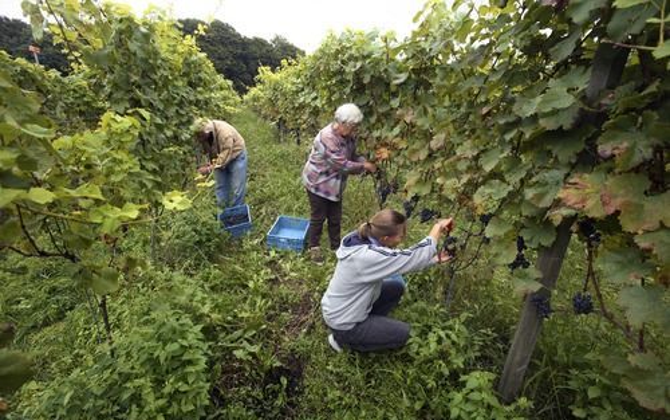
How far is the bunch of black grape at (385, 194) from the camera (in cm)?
387.7
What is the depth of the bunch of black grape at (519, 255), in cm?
194.2
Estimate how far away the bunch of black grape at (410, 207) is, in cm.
320.5
